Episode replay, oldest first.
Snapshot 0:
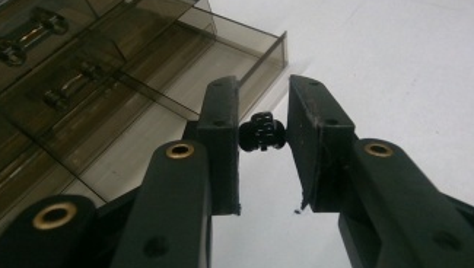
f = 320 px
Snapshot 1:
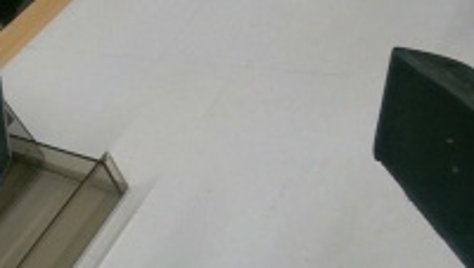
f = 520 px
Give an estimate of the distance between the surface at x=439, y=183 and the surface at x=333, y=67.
Around 22.2 centimeters.

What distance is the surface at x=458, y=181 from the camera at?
The surface at x=458, y=181 sits about 9.2 centimeters away.

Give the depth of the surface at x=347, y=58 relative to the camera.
31.5 centimeters, roughly.

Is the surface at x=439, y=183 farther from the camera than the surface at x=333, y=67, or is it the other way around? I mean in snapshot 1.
That's the surface at x=333, y=67.

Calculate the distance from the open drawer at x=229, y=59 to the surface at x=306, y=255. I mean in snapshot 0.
They're about 15.3 centimeters apart.

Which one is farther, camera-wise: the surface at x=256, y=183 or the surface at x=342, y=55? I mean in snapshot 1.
It's the surface at x=342, y=55.

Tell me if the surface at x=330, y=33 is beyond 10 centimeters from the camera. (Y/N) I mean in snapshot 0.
Y

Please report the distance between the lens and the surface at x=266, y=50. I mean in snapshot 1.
It's about 34.1 centimeters away.

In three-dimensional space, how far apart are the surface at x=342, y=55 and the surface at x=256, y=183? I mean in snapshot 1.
I get 10.4 centimeters.

